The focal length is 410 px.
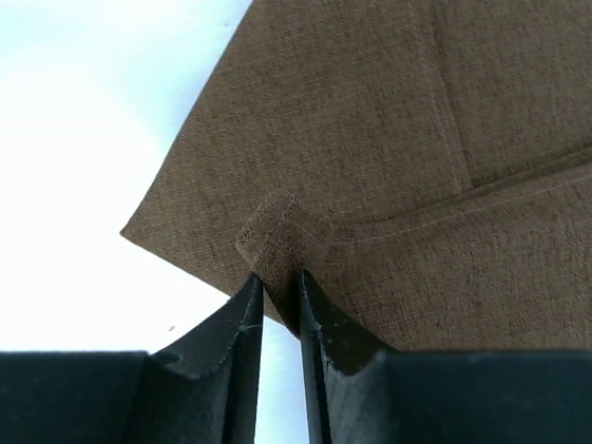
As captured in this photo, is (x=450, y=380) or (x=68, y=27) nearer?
(x=450, y=380)

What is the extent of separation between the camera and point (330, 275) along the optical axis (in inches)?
7.00

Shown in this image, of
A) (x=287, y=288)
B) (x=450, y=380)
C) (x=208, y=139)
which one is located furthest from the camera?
(x=208, y=139)

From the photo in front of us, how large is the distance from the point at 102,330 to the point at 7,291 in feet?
0.16

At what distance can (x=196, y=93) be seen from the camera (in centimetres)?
18.7

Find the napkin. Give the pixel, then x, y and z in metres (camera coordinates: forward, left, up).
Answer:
(370, 131), at (0.185, -0.033, 0.040)

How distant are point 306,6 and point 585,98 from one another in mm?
133

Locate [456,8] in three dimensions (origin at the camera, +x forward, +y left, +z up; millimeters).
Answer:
(189, -73, 97)

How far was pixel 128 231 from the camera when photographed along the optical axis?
7.08 inches

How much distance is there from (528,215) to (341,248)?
0.277 ft

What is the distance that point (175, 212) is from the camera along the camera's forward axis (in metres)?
0.18

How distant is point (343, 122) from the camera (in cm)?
18.5

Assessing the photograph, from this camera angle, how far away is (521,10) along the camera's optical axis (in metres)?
0.19

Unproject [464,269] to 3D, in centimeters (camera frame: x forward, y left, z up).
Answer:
(18.1, -7.3, -2.1)

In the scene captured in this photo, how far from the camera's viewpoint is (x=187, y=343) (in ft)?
0.29

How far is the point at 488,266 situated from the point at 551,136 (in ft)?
0.22

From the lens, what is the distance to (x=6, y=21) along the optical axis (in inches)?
7.27
